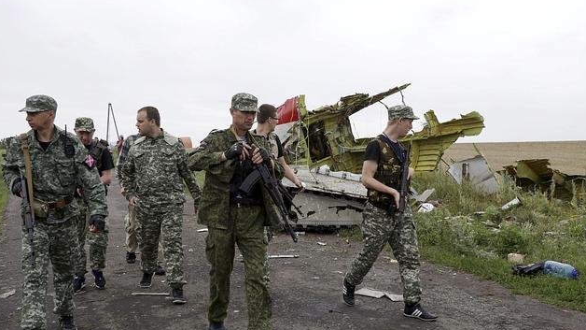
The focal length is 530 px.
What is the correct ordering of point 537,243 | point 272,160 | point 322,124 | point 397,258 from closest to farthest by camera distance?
point 272,160, point 397,258, point 537,243, point 322,124

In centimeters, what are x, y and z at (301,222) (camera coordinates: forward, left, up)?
(932, -15, -101)

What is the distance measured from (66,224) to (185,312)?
57.5 inches

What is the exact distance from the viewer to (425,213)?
9.60 m

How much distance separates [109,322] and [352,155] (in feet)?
26.8

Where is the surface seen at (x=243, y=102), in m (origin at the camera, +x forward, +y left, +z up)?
(4.05, 0.38, 0.48)

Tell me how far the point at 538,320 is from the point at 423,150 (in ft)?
23.8

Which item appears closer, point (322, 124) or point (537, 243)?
point (537, 243)

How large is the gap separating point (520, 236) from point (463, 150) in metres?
50.0

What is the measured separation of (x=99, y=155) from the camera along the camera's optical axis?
6031 mm

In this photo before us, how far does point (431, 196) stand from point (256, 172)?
8984mm

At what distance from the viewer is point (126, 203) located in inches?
542

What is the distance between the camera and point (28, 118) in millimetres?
3978

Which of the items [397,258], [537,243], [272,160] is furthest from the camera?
[537,243]

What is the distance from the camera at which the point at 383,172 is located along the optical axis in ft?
16.3

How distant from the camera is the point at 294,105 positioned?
10817 mm

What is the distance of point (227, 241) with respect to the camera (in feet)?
13.3

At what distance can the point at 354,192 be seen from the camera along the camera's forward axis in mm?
9303

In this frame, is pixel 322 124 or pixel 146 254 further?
pixel 322 124

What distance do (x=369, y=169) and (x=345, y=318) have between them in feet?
4.62

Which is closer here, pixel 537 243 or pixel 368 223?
pixel 368 223

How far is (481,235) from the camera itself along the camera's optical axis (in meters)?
7.96

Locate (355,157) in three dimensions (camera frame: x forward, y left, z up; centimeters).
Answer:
(1224, -143, 17)
